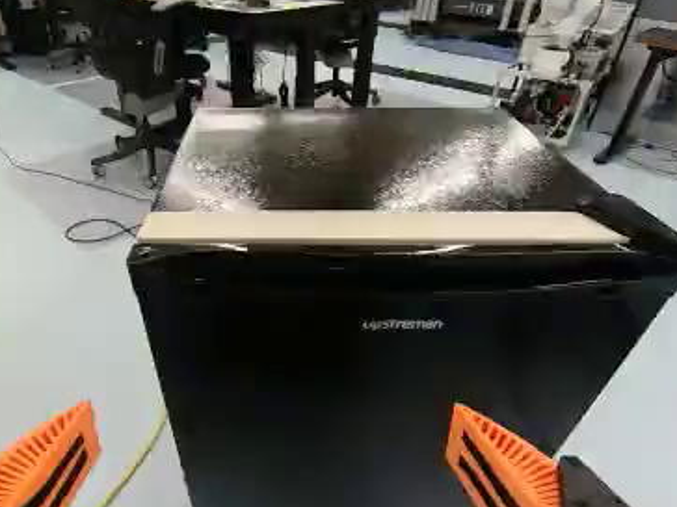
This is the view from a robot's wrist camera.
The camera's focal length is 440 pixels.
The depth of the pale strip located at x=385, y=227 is 42 cm.
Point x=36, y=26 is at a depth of 482 cm.
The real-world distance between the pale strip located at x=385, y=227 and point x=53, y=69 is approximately 538 cm.
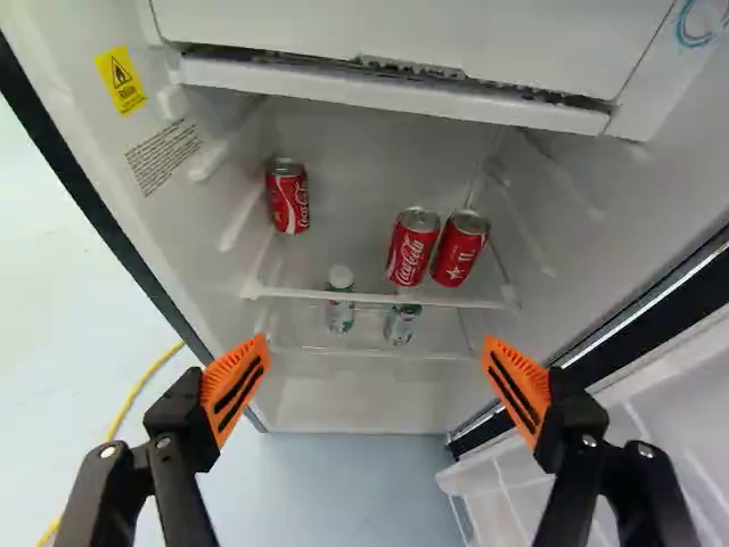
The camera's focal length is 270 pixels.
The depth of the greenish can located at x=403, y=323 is 48 cm.
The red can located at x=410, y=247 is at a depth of 35 cm.
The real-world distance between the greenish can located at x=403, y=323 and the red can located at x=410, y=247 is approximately 18 cm.
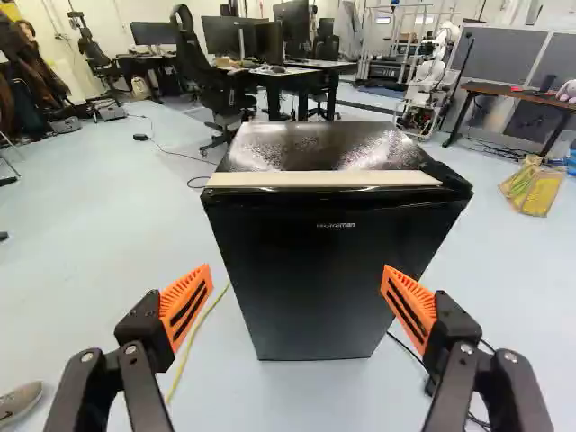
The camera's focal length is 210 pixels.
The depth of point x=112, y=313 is 104 cm.
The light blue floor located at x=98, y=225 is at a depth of 154 cm.
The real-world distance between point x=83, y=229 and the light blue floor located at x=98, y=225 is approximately 9 cm.
